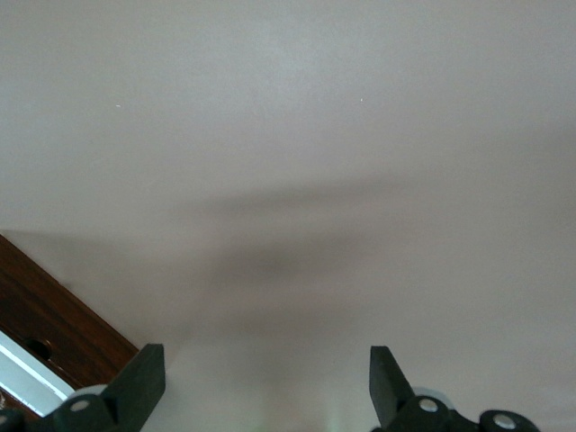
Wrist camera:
Question: Which way and how far, horizontally and vertically, to line the fingers up with the white strip at (23, 382)?
Answer: left: 30 cm, then down: 18 cm

Question: i need the depth for the white strip at (23, 382)
Answer: about 41 cm

